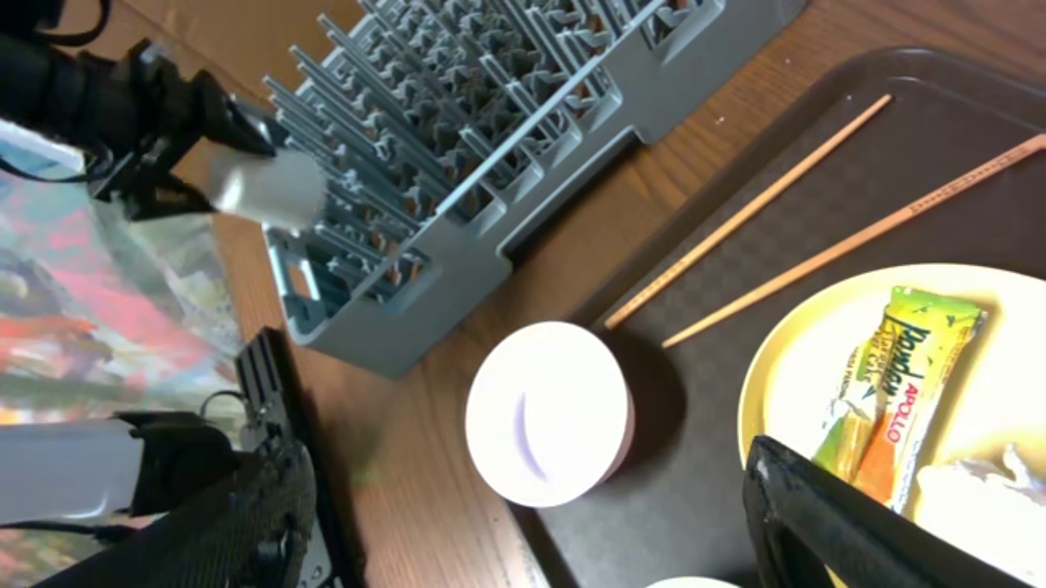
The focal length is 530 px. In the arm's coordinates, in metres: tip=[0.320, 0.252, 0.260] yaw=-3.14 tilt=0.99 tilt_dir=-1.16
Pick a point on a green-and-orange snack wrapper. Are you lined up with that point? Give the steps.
Green-and-orange snack wrapper: at (899, 384)
Spot straight below the gripper: (763, 528)
Error right in the picture ~ 0.082 m
Error up in the picture ~ 0.069 m
Picture right, in the arm's axes = (cos(yaw), sin(yaw)) = (cos(-3.14), sin(-3.14)) = (-1.000, -0.002)
Picture up, in the arm's axes = (-sin(yaw), cos(yaw)) = (0.002, -1.000)
Move = error right * picture right + error up * picture up = 0.082 * (-1.000, -0.002) + 0.069 * (0.002, -1.000) = (-0.082, -0.069) m
Target = tip + move = (0.320, 0.252) + (-0.082, -0.069) = (0.238, 0.183) m
Distance to move = sqrt((-0.082)**2 + (-0.069)**2) = 0.107 m
Lined up (within 0.02 m)? 0.107 >= 0.02, so no
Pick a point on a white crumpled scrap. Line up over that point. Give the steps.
White crumpled scrap: at (981, 489)
Spot straight below the gripper: (763, 528)
Error right in the picture ~ 0.097 m
Error up in the picture ~ 0.014 m
Picture right, in the arm's axes = (cos(yaw), sin(yaw)) = (cos(-3.14), sin(-3.14)) = (-1.000, -0.002)
Picture up, in the arm's axes = (-sin(yaw), cos(yaw)) = (0.002, -1.000)
Move = error right * picture right + error up * picture up = 0.097 * (-1.000, -0.002) + 0.014 * (0.002, -1.000) = (-0.097, -0.014) m
Target = tip + move = (0.320, 0.252) + (-0.097, -0.014) = (0.223, 0.238) m
Distance to move = sqrt((-0.097)**2 + (-0.014)**2) = 0.098 m
Lined up already (within 0.02 m)? 0.098 >= 0.02, so no
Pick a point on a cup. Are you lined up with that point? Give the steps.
Cup: at (268, 187)
Spot straight below the gripper: (763, 528)
Error right in the picture ~ -0.293 m
Error up in the picture ~ 0.241 m
Picture right, in the arm's axes = (cos(yaw), sin(yaw)) = (cos(-3.14), sin(-3.14)) = (-1.000, -0.002)
Picture up, in the arm's axes = (-sin(yaw), cos(yaw)) = (0.002, -1.000)
Move = error right * picture right + error up * picture up = -0.293 * (-1.000, -0.002) + 0.241 * (0.002, -1.000) = (0.293, -0.240) m
Target = tip + move = (0.320, 0.252) + (0.293, -0.240) = (0.613, 0.012) m
Distance to move = sqrt(0.293**2 + (-0.240)**2) = 0.379 m
Lined up (within 0.02 m)? 0.379 >= 0.02, so no
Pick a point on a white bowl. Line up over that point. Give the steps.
White bowl: at (548, 414)
Spot straight below the gripper: (763, 528)
Error right in the picture ~ -0.133 m
Error up in the picture ~ 0.078 m
Picture right, in the arm's axes = (cos(yaw), sin(yaw)) = (cos(-3.14), sin(-3.14)) = (-1.000, -0.002)
Picture up, in the arm's axes = (-sin(yaw), cos(yaw)) = (0.002, -1.000)
Move = error right * picture right + error up * picture up = -0.133 * (-1.000, -0.002) + 0.078 * (0.002, -1.000) = (0.133, -0.078) m
Target = tip + move = (0.320, 0.252) + (0.133, -0.078) = (0.453, 0.174) m
Distance to move = sqrt(0.133**2 + (-0.078)**2) = 0.154 m
Lined up already (within 0.02 m)? 0.154 >= 0.02, so no
